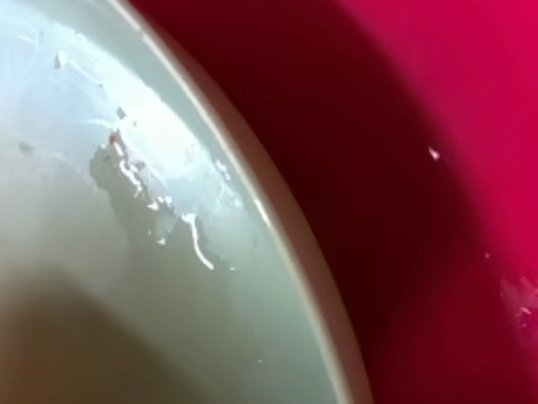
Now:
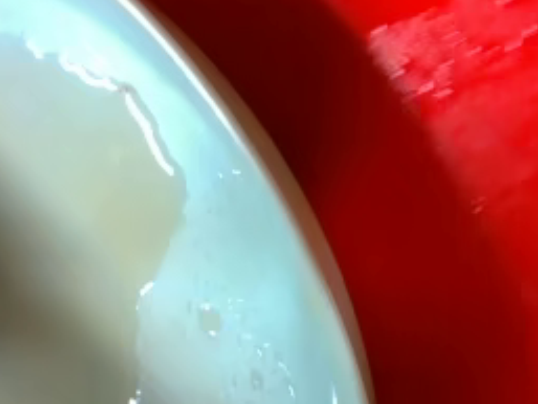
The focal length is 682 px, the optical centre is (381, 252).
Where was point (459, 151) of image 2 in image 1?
out of view
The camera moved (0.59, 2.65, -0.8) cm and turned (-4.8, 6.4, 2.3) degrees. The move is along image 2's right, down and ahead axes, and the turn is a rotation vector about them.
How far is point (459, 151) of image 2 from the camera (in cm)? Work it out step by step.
Same point in image 1: out of view, so can't triangulate
Estimated depth ≈ 9.4 cm
